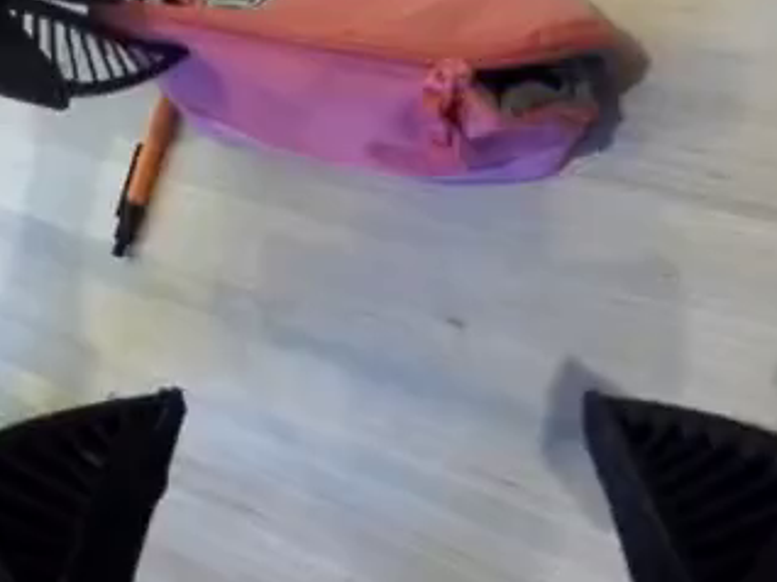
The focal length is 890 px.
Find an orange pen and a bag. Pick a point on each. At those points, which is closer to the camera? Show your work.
Orange pen: at (150, 155), depth ≈ 48.7 cm
Bag: at (443, 77), depth ≈ 31.6 cm
Compare the depths: 31.6 < 48.7
Answer: bag
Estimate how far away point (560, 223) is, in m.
0.388
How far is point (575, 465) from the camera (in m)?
0.388
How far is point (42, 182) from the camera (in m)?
0.537
